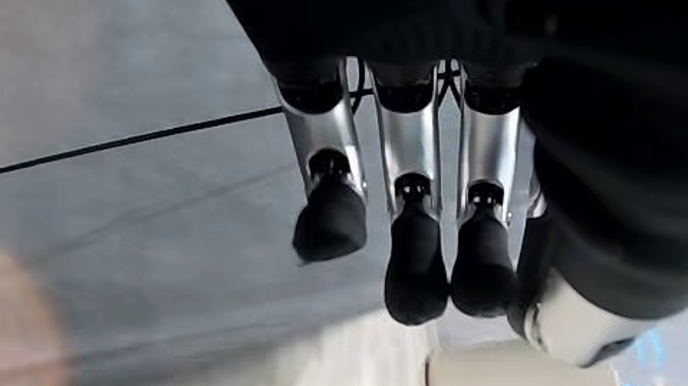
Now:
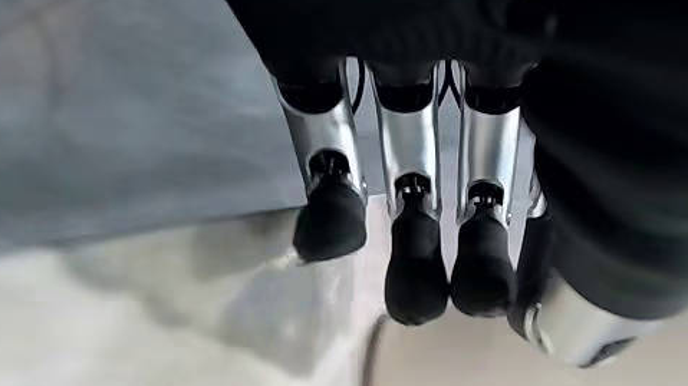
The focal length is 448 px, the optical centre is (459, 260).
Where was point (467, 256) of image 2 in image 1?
on the gripper
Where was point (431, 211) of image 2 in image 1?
on the gripper
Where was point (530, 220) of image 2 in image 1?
on the gripper
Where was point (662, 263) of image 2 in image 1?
on the gripper
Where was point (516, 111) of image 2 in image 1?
on the gripper
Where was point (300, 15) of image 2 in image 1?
on the gripper
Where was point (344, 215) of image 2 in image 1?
on the gripper
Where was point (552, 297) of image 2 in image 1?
on the gripper
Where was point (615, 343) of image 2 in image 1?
on the gripper
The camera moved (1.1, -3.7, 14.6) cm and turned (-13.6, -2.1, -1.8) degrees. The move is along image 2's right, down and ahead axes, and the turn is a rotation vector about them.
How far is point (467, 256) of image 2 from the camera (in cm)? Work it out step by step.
In image 1: it moves with the camera, so can't triangulate
Depth by eye ≈ 12.7 cm
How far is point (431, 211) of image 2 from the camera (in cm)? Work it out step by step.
In image 1: it moves with the camera, so can't triangulate
Depth by eye ≈ 14.6 cm
